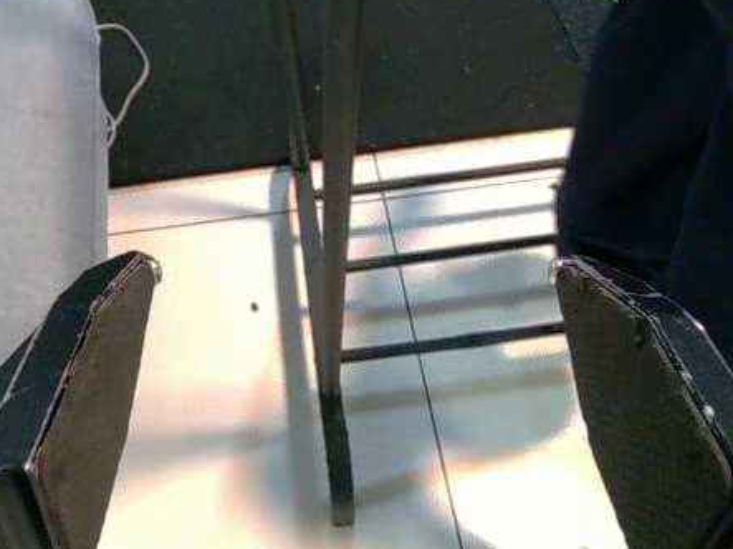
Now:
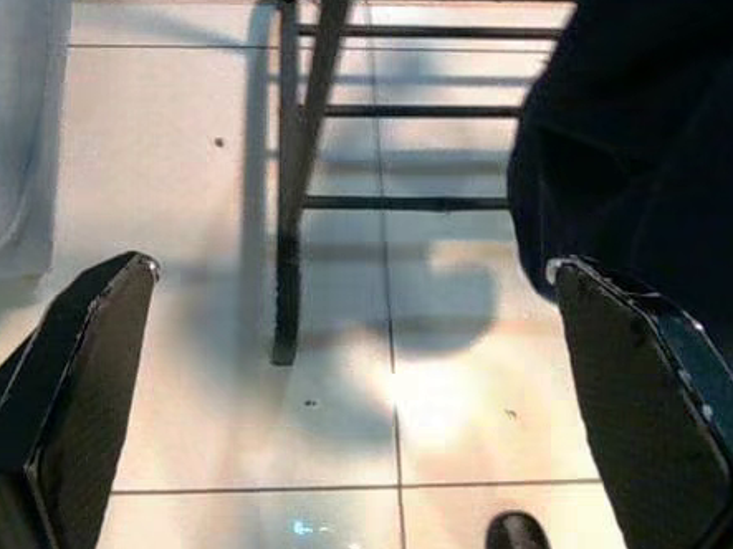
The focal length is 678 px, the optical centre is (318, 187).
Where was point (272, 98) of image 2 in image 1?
[298, 259]
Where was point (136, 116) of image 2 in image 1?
[175, 293]
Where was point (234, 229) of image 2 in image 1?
[277, 390]
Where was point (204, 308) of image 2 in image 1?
[259, 475]
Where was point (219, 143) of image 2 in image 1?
[254, 307]
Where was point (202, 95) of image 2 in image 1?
[234, 264]
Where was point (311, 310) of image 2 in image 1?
[364, 463]
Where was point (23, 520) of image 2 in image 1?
on the gripper
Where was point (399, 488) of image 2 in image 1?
out of view
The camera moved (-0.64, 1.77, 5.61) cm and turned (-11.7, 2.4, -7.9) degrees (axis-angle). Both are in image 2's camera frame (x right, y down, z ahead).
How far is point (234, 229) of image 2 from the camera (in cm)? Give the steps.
Match in image 1: (277, 390)
Lens distortion: small
With the camera's turn undone = (277, 390) rotated by (11.7, -2.4, 7.9) degrees = (233, 238)
Shift in y = 238 - 229 = 9 px, too small to triangulate
Depth by eye ≈ 84.2 cm
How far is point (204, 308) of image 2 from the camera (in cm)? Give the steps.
Match in image 1: (259, 475)
Lens distortion: small
With the camera's turn undone = (259, 475) rotated by (11.7, -2.4, 7.9) degrees = (207, 312)
Shift in y = 312 - 308 = 4 px, too small to triangulate
Depth by eye ≈ 80.1 cm
